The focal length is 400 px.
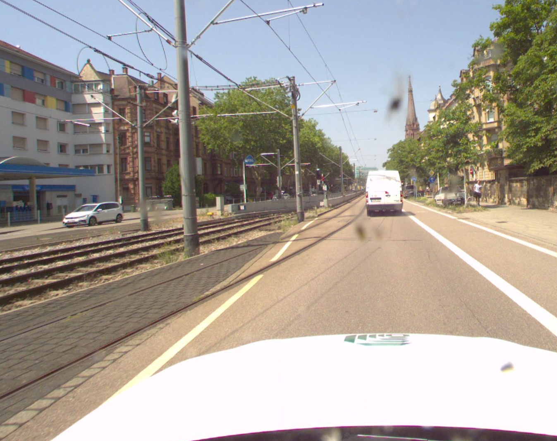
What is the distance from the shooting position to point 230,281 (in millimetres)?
7289

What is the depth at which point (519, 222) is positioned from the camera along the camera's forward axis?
13835mm

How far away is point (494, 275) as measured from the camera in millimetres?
6230

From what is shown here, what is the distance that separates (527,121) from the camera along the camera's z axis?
1743 cm

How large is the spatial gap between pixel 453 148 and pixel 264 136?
42.2m

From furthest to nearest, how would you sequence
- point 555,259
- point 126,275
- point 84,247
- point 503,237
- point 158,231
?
point 158,231
point 84,247
point 503,237
point 126,275
point 555,259

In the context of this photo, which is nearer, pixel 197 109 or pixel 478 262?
pixel 478 262

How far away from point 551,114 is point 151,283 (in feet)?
63.8

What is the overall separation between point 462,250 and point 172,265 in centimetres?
654

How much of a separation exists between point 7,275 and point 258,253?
19.4ft

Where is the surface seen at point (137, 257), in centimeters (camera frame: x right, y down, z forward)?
(-382, 99, 1301)

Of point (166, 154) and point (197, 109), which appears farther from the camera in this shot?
point (197, 109)

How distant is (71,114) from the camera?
6141 cm

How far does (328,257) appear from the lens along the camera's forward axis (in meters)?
9.06

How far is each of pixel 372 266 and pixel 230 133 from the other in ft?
193

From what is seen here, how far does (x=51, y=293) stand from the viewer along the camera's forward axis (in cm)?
762

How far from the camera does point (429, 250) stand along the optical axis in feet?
29.7

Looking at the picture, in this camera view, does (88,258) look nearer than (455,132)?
Yes

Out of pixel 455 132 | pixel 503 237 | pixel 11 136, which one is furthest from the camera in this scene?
pixel 11 136

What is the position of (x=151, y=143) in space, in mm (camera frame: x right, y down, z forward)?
(-16865, -10897, 61466)

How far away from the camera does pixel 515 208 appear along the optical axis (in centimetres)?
2077

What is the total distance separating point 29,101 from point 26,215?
699 inches

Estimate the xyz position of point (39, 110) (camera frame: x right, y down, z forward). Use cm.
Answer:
(-2819, -1359, 5638)
